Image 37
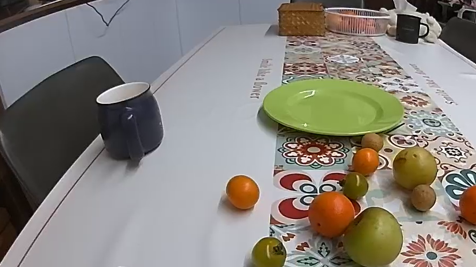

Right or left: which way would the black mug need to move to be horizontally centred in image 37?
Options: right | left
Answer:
right
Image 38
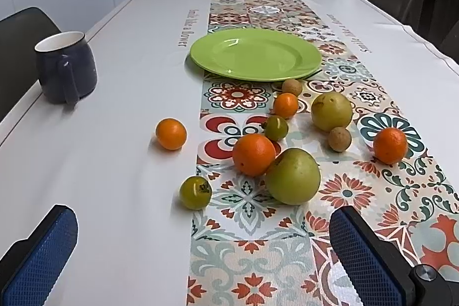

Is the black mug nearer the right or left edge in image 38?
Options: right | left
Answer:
left
